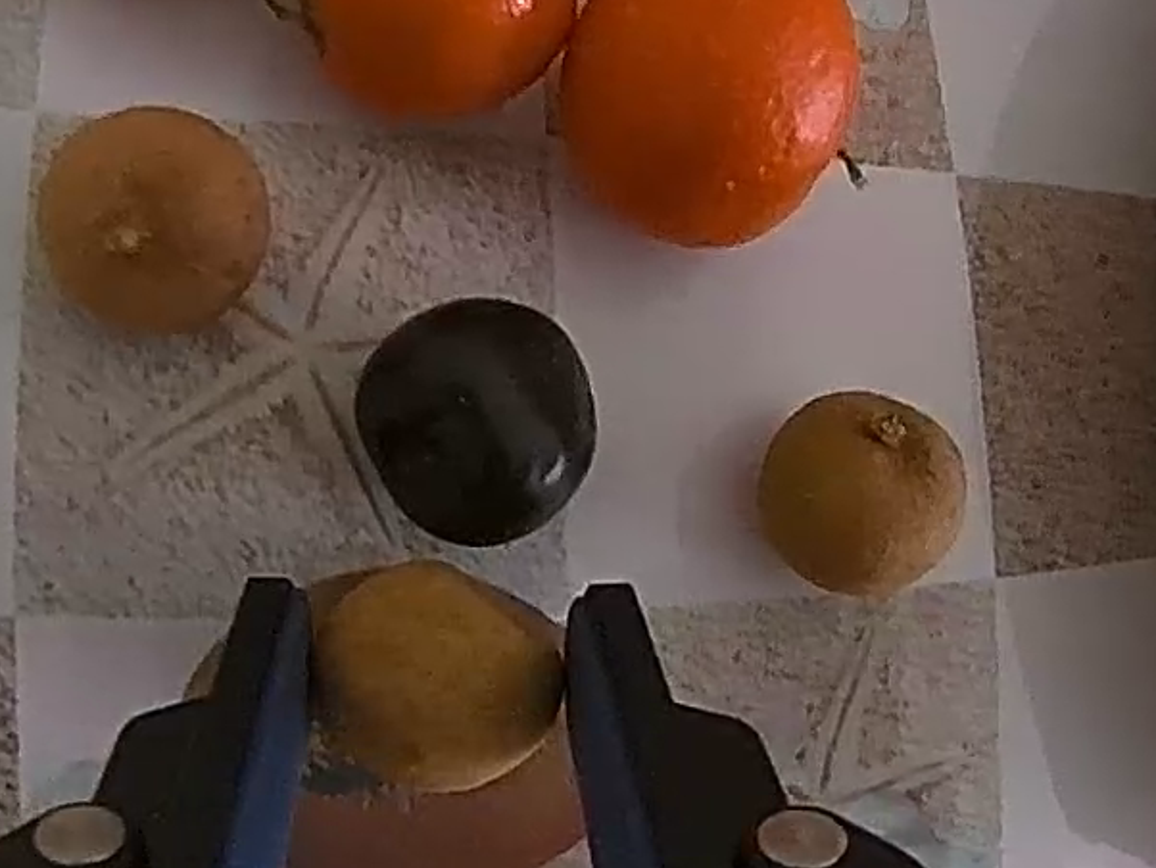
<question>Looking at a transparency of this image from its reverse side, is the brown fruit at x=152, y=204 to the left or right?</question>
<answer>Right</answer>
<question>In the camera image, which way should you move to go from the dark fruit at x=473, y=404 toward the brown fruit at x=152, y=204, left or right?</question>
<answer>Left</answer>
<question>If a horizontal line sweeps up the photo from its bottom edge, which would it touch first, the brown fruit at x=152, y=204 or the dark fruit at x=473, y=404?</question>
<answer>The dark fruit</answer>
